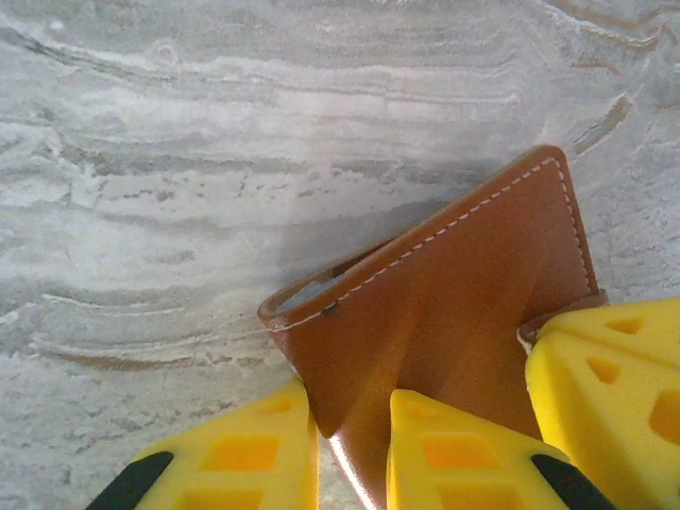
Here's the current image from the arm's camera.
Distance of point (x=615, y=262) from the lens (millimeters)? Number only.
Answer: 130
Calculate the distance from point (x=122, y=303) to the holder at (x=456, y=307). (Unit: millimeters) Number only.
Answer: 68
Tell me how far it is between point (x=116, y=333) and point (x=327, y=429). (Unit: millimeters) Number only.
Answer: 46
